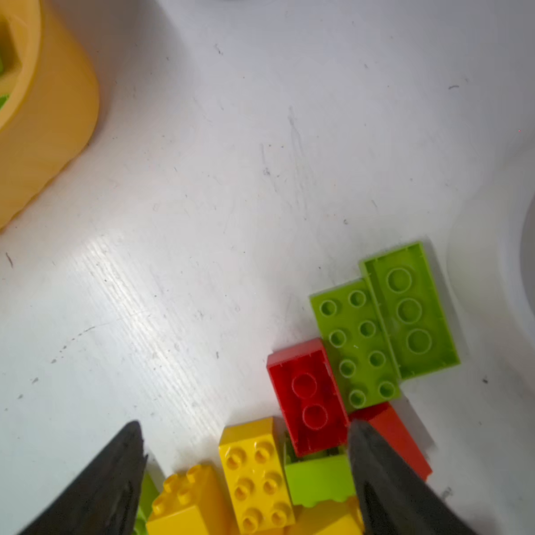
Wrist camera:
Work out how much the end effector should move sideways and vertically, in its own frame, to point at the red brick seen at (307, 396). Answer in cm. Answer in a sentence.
Move the gripper 3.6 cm right and 4.1 cm down.
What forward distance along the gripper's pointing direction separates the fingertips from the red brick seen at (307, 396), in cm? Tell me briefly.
Around 5.0 cm to go.
